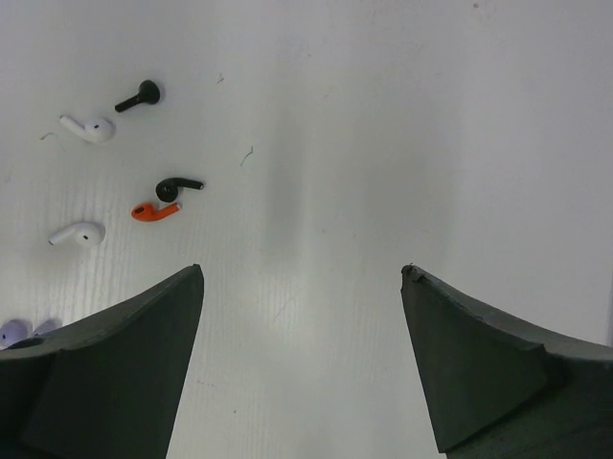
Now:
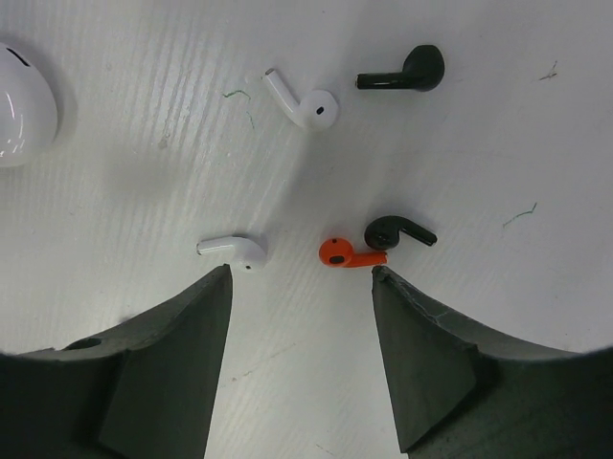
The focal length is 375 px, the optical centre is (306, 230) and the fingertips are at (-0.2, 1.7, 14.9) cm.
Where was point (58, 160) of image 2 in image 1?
out of view
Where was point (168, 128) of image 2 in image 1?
[8, 169]
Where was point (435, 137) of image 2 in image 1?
[174, 127]
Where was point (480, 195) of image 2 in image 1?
[216, 151]
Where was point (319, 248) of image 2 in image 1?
[134, 215]
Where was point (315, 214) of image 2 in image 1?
[122, 193]
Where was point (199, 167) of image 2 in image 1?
[37, 187]
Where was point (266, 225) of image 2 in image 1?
[93, 210]
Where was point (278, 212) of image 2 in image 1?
[98, 200]
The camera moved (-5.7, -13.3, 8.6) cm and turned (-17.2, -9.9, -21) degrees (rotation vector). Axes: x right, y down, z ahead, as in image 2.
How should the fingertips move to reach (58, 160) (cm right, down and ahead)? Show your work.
In image 1: out of view, so can't triangulate
Estimated depth ≈ 16.4 cm
Right of the camera ≈ -11.0 cm
Down from the camera ≈ -3.1 cm
From the fingertips = (right, down, depth) − fingertips = (-11.0, -3.1, 16.4) − (-0.2, 1.7, 14.9) = (-10.8, -4.8, 1.5) cm
Would the fingertips close on that exact spot? no
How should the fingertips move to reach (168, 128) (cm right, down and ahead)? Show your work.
In image 1: (8, 169)
Lens distortion: small
Without the rotation = (8, 169) rotated by (17.2, 9.9, 21) degrees = (130, -39)
Shift in y = -39 − 128 = -167 px
Pixels from centre = -39 − 230 = -269 px
Depth = (focal length × move down − pixels from centre × move ahead) / shift = (375 × (-13.3) − (-269) × 8.6) / (-167) = (-4987.5 − (-2313.4)) / (-167) = -2674.1 / (-167) = 16.0 cm
Right of the camera = (x − centre x) × depth / focal length = (168 − 306) × 16.0 / 375 = -5.9 cm
Down from the camera = (y − centre y) × depth / focal length = (128 − 230) × 16.0 / 375 = -4.4 cm
From the fingertips = (right, down, depth) − fingertips = (-5.9, -4.4, 16.0) − (-0.2, 1.7, 14.9) = (-5.7, -6.1, 1.1) cm
Would the fingertips close on that exact spot? no
